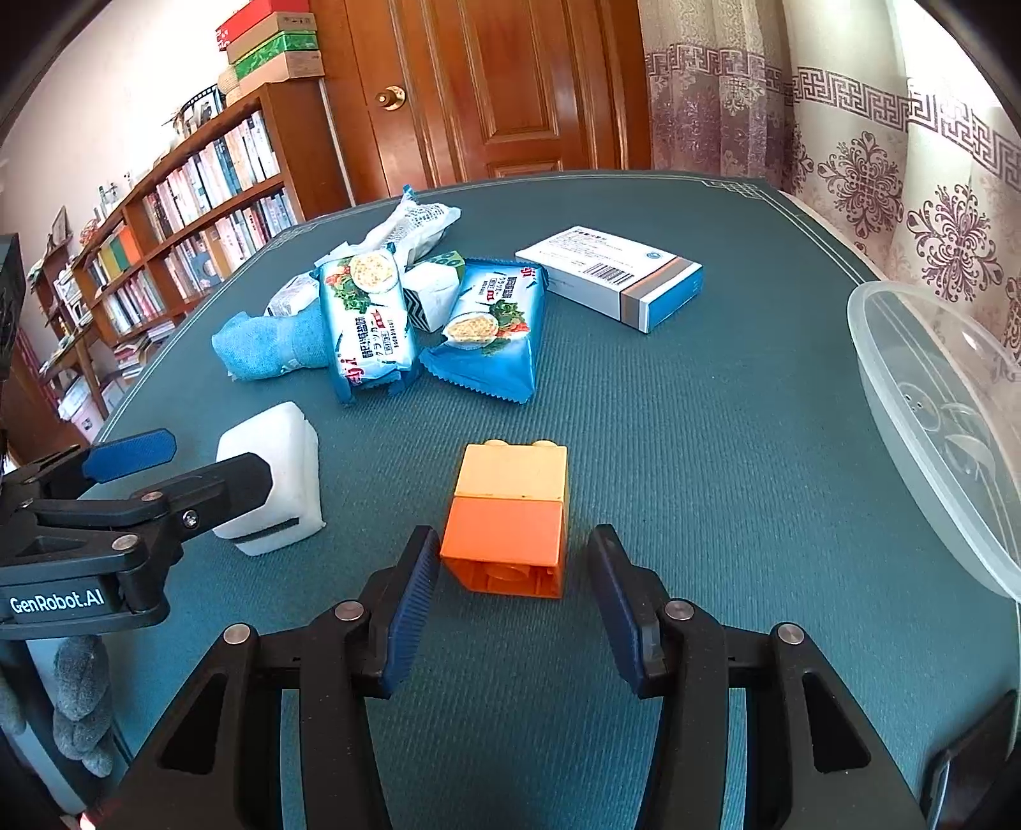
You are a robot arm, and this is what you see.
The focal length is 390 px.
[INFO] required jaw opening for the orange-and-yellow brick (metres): 0.032
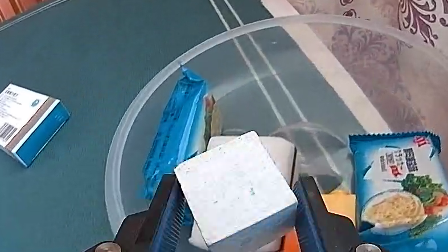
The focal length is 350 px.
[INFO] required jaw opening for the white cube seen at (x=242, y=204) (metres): 0.031
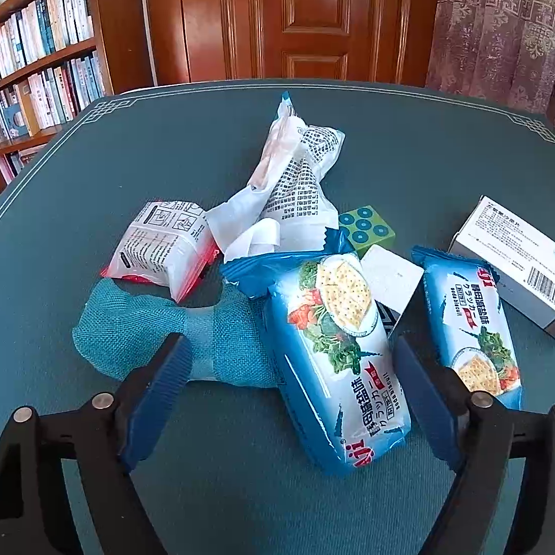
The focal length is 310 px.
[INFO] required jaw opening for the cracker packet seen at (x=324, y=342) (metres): 0.043
